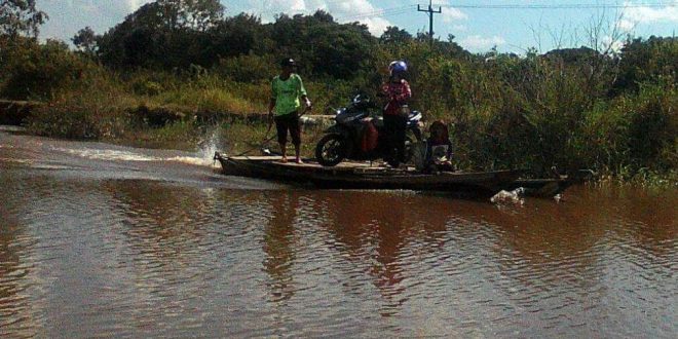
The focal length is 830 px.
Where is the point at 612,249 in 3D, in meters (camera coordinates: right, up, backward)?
(2.38, -0.69, -7.24)

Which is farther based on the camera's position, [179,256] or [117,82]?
[117,82]

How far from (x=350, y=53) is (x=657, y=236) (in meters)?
34.7

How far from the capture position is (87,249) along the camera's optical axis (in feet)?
20.5

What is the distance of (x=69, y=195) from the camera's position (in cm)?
905

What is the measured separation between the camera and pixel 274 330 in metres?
4.44

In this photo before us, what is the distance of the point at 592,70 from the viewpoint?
12.5 m

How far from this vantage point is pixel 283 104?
11.3 metres

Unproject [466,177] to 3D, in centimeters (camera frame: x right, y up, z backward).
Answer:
(154, -9, -1002)

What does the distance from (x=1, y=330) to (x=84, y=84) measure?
22197 mm

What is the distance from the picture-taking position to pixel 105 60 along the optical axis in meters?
54.1

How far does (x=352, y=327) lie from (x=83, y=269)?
2.07 meters

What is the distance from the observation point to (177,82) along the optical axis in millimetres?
31453

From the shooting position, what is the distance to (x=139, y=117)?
23.1m

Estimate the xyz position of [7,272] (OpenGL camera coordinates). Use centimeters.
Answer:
(-216, -67, -544)

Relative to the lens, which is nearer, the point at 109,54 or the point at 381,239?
the point at 381,239

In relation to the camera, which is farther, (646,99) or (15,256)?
(646,99)

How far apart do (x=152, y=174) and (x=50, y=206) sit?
11.5 ft

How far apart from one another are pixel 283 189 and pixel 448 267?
4.61 m

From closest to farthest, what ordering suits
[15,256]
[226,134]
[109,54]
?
[15,256] < [226,134] < [109,54]

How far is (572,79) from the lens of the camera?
40.5ft

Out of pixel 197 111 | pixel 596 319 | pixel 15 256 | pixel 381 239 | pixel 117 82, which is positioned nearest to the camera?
pixel 596 319

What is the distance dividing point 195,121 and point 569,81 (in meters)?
12.3
